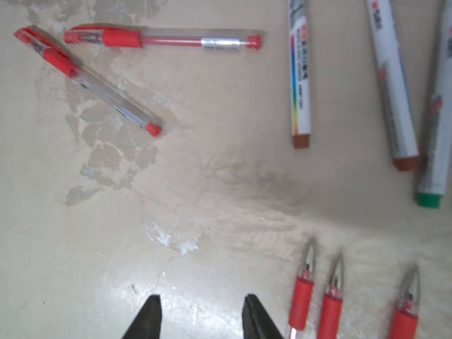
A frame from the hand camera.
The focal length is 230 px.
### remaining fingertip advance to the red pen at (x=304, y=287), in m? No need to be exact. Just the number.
0.04

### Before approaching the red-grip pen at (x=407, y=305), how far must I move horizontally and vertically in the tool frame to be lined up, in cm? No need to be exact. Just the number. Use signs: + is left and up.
(-12, -3)

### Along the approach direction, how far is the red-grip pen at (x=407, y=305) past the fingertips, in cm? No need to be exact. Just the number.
3

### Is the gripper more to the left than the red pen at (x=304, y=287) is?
Yes.

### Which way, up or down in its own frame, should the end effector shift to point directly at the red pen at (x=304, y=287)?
down

